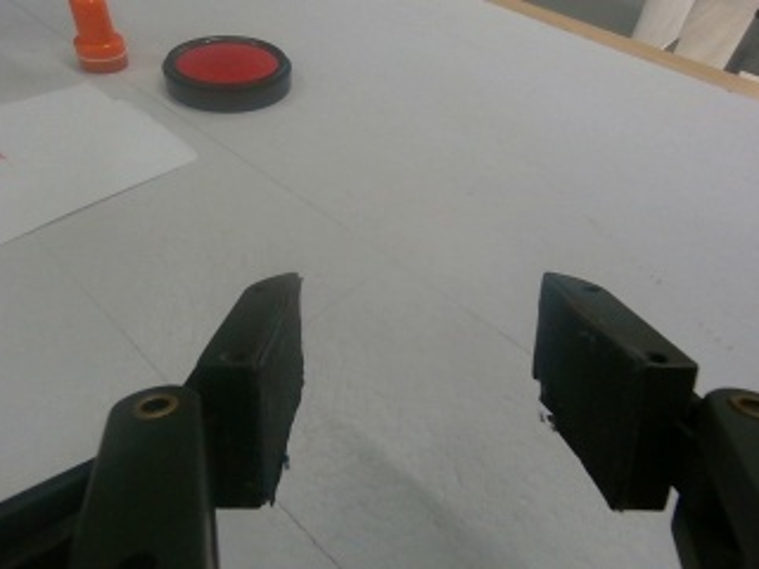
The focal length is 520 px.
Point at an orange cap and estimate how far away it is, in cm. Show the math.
Pixel: (100, 48)
Endpoints: (73, 40), (113, 31)
Size in pixels = √((113 - 73)² + (40 - 31)²) = 41 px
Real size ≈ 2.2 cm
Depth = focal length · real size / size in pixels = 520 · 2.2 / 41 = 27.9 cm
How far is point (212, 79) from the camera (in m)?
0.267
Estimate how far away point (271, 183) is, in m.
0.230
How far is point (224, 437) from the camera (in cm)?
7.5
